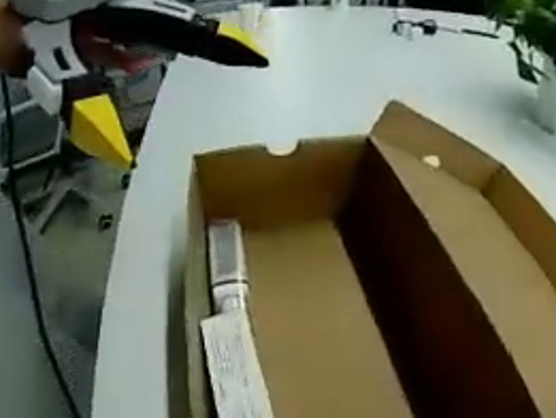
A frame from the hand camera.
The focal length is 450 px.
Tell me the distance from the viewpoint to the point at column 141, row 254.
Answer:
approx. 41.5 cm
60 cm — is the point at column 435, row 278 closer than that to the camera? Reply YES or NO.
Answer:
YES
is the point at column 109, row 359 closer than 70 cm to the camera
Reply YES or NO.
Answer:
YES
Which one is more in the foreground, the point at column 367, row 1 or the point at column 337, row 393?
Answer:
the point at column 337, row 393
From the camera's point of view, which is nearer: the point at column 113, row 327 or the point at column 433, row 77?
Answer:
the point at column 113, row 327
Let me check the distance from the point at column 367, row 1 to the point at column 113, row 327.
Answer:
approx. 536.8 cm
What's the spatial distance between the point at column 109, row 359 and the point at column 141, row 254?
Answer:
approx. 12.0 cm
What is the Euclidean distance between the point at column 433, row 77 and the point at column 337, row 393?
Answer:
approx. 72.2 cm
